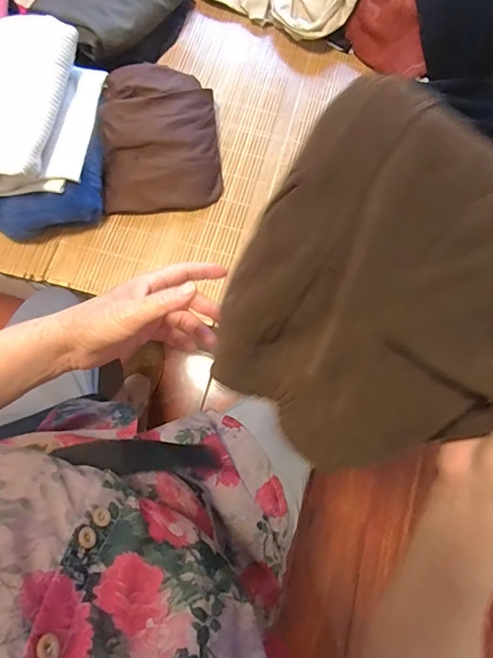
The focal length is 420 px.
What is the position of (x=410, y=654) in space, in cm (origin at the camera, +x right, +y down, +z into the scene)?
(12.2, 23.4, 33.0)

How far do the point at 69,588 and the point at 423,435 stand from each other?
0.23 m

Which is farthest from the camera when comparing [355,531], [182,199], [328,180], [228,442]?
[355,531]

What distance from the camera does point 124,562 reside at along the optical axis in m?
0.29

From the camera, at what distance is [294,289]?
280mm

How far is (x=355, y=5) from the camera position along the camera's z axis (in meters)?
0.71

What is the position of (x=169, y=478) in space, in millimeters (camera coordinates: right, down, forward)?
(-71, 137, 419)

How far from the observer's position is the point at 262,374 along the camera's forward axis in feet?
1.03

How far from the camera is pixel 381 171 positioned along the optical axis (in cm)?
24.6

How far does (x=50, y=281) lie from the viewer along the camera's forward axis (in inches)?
27.91

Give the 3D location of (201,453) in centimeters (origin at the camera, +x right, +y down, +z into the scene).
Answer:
(-4.6, 13.0, 47.3)

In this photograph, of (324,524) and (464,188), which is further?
(324,524)

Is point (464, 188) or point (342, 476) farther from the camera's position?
point (342, 476)

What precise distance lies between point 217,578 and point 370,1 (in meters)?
0.91

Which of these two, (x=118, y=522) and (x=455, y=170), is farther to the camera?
(x=118, y=522)

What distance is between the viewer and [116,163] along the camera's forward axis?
0.68 metres

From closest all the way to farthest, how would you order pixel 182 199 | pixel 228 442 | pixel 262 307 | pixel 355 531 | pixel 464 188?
pixel 464 188 → pixel 262 307 → pixel 228 442 → pixel 182 199 → pixel 355 531

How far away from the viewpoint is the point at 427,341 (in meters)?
0.26

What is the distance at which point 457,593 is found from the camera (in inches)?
12.44

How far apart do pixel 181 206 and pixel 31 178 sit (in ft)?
0.75

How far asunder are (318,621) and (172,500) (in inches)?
28.30

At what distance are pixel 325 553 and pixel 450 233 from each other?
0.92 m

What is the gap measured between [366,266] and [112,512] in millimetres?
242
